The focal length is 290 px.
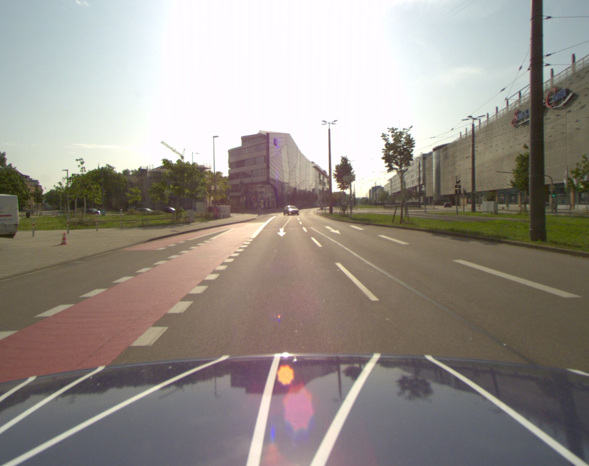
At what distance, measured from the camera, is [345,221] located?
23.3 meters

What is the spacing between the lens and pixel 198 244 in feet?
43.0

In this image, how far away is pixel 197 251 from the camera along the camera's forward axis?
11.2m

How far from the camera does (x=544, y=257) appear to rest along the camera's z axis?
8292mm

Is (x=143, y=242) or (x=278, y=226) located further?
(x=278, y=226)

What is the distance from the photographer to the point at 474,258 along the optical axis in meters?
8.47

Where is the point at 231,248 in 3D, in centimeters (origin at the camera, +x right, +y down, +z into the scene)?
(-254, 60, 1168)

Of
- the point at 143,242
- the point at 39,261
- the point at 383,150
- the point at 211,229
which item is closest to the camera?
the point at 39,261

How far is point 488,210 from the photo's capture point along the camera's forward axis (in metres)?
33.2

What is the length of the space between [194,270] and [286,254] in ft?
10.8

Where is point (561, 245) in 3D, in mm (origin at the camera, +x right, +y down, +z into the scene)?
(8475, 353, 9959)

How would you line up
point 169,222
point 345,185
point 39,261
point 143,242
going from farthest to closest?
point 345,185 > point 169,222 > point 143,242 > point 39,261

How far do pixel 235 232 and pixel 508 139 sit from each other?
76.3 meters

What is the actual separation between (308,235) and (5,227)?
1274cm

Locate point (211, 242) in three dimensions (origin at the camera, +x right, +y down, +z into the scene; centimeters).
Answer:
(-398, 42, 1377)

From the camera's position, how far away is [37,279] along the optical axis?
23.9 ft

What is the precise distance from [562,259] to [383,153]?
12.0 meters

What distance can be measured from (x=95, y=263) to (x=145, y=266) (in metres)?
2.07

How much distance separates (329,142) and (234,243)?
94.4ft

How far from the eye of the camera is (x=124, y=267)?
8555 mm

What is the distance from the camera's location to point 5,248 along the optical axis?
1145 cm

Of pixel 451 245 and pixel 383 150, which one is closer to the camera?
pixel 451 245

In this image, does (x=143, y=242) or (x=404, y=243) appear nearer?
(x=404, y=243)
